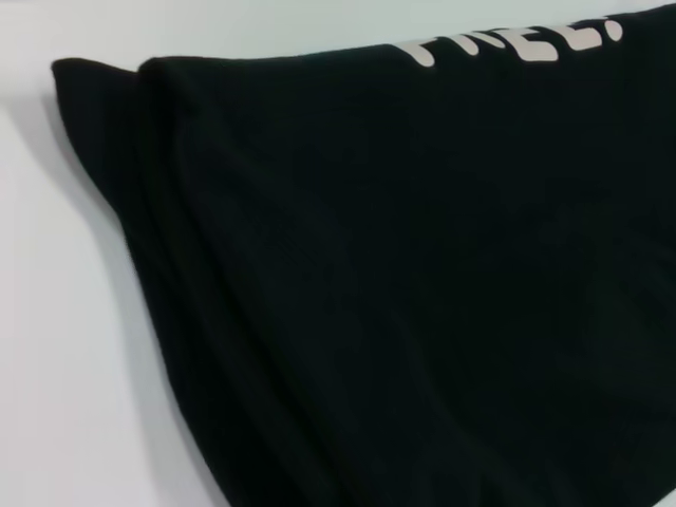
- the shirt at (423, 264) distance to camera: 27.5 cm
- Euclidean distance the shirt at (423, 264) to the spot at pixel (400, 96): 8.8 cm
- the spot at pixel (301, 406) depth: 20.8 cm
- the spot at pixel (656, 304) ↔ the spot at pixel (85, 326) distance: 25.9 cm
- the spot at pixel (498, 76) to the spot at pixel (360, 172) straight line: 12.0 cm
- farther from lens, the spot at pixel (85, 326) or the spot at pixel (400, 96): the spot at pixel (400, 96)
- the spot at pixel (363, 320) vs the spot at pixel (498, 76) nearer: the spot at pixel (363, 320)
